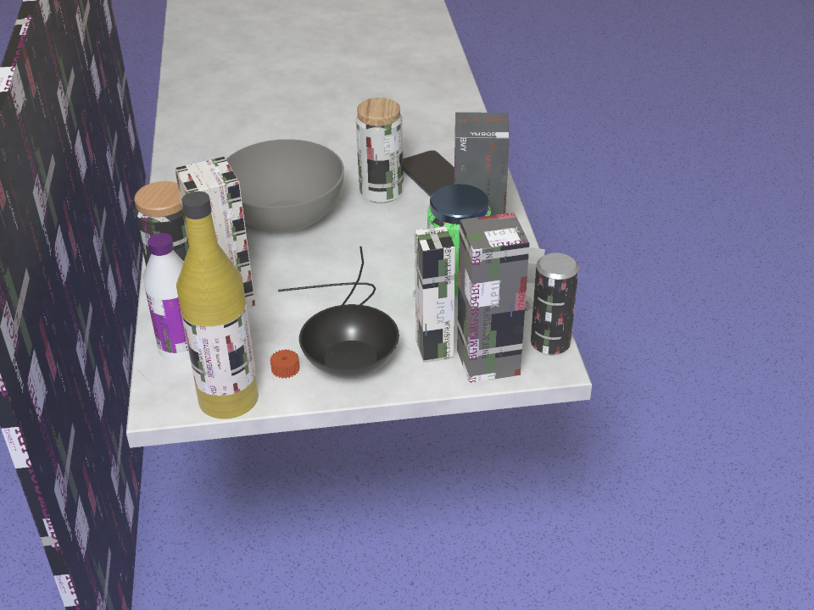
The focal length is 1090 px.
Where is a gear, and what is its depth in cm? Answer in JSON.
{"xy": [285, 363], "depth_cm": 139.9}
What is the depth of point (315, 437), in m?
2.215
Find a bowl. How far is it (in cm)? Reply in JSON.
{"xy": [287, 183], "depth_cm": 172.9}
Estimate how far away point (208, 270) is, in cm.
122.3
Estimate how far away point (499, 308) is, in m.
1.324
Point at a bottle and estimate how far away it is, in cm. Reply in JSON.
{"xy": [214, 318], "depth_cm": 124.8}
